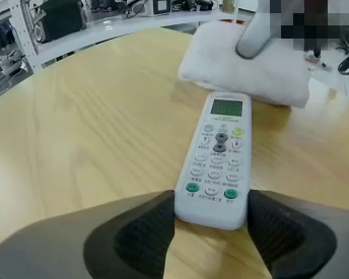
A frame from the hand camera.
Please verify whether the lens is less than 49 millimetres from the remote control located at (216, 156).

no

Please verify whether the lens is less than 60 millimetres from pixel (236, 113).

no

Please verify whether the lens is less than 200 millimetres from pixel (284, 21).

yes

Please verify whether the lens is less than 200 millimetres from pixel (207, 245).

yes

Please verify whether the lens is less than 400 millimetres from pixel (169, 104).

yes

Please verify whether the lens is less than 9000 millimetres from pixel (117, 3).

yes

